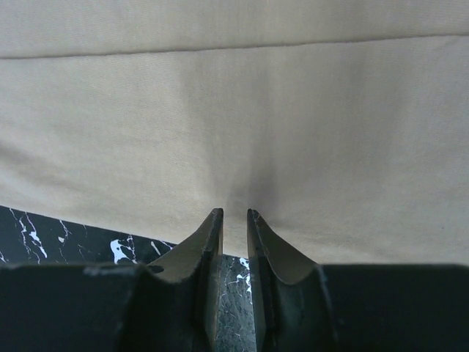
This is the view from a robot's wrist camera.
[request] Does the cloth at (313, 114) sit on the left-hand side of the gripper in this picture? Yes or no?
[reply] No
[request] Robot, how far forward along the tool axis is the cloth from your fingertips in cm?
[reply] 2.1 cm
